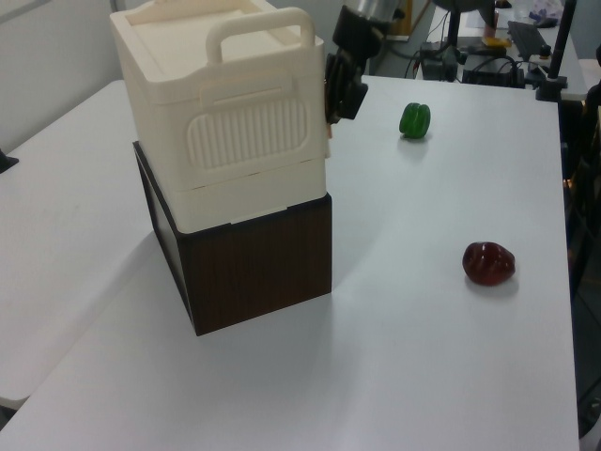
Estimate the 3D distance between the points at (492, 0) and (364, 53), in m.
0.189
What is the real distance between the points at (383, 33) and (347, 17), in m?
0.056
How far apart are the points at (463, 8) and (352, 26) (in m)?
0.161
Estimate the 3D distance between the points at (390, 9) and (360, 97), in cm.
12.5
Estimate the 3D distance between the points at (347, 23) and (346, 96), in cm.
10.1
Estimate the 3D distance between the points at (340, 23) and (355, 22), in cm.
3.0
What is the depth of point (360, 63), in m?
0.829
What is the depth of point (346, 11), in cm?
83.4
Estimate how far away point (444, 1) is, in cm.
70.5
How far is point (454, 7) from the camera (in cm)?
70.9
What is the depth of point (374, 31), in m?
0.809
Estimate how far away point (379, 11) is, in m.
0.784
